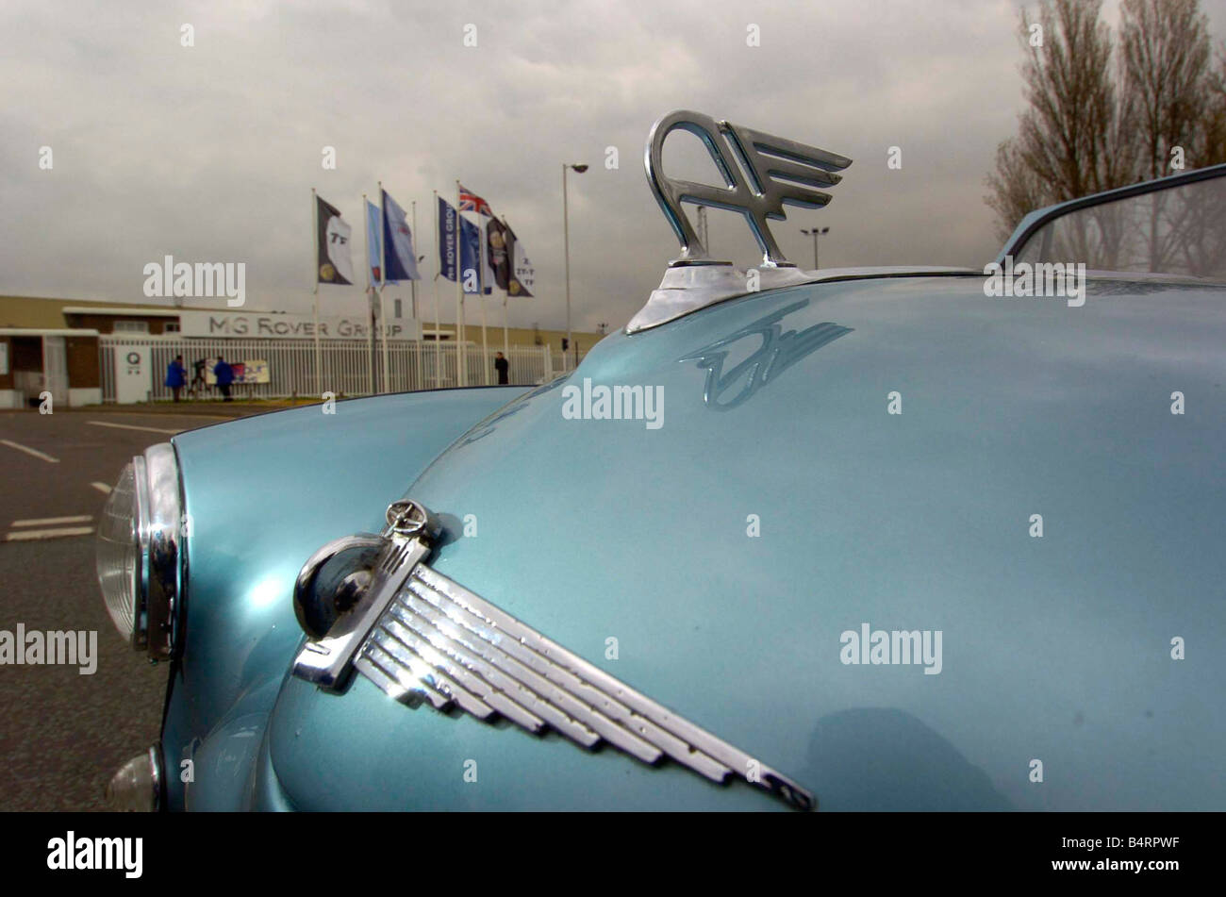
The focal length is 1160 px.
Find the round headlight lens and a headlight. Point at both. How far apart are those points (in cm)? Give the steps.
Round headlight lens: pixel (121, 553), depth ≈ 115.5 cm
Headlight: pixel (142, 550), depth ≈ 113.7 cm
Gap across the image ≈ 3.0 cm
Depth gap = 115.5 − 113.7 = 1.8 cm
Distance = √(gap across the image² + depth gap²) = √(3.0² + 1.8²) = 3.5 cm
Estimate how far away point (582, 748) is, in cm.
99.7
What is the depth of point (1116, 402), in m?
1.033
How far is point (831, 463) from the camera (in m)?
1.031
